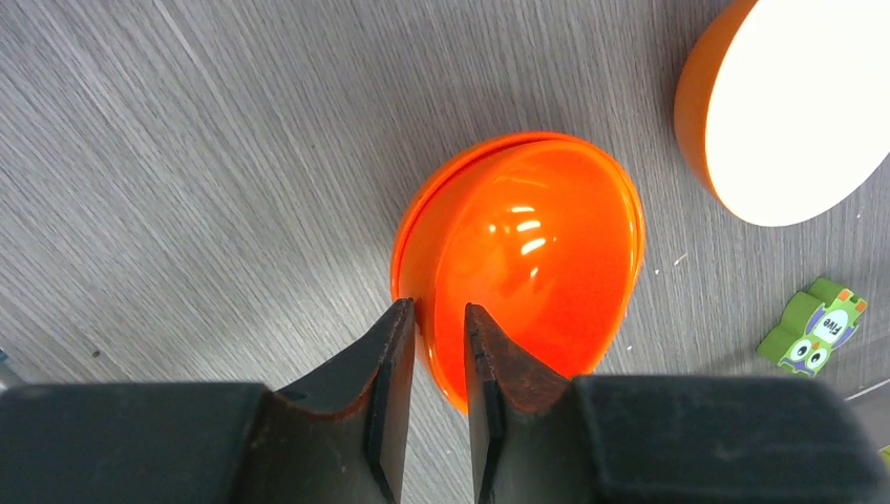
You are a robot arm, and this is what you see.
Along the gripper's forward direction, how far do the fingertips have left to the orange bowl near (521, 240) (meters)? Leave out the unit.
0.049
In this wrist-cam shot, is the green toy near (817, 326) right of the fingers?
Yes
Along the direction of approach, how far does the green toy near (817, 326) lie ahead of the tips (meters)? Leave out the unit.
0.082
